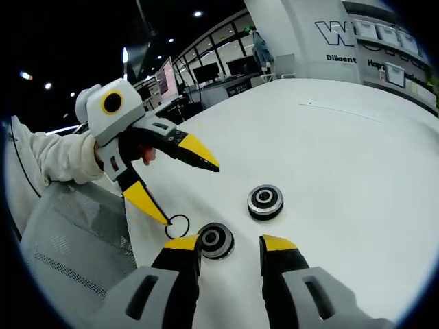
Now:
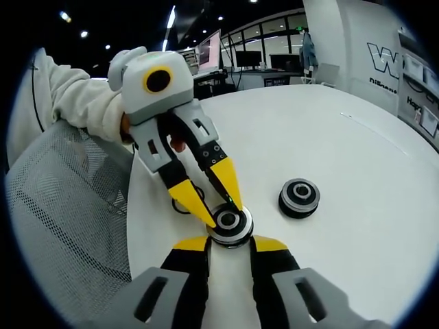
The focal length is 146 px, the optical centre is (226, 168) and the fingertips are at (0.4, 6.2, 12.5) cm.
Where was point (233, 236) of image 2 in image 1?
[216, 250]
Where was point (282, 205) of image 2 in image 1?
[250, 212]
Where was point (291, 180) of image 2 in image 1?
[254, 189]
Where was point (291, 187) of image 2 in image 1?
[254, 195]
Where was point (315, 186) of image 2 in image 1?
[276, 188]
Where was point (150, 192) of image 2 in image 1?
[149, 229]
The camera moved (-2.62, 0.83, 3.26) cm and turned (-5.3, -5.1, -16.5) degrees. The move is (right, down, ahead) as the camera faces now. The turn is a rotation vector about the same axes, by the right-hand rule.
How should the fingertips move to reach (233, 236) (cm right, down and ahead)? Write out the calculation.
Same point in image 1: (216, 250)
Lens distortion: too large to triangulate
Depth by eye ≈ 11.0 cm
Right of the camera ≈ 0.6 cm
Down from the camera ≈ 5.6 cm
From the fingertips = (right, down, depth) − fingertips = (0.6, 5.6, 11.0) − (0.4, 6.2, 12.5) = (0.2, -0.6, -1.5) cm
Between the fingers? yes
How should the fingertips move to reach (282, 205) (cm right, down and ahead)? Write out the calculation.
Same point in image 1: (250, 212)
Lens distortion: too large to triangulate
Depth by eye ≈ 13.4 cm
Right of the camera ≈ 5.6 cm
Down from the camera ≈ 3.7 cm
From the fingertips = (right, down, depth) − fingertips = (5.6, 3.7, 13.4) − (0.4, 6.2, 12.5) = (5.2, -2.5, 0.9) cm
Between the fingers? no
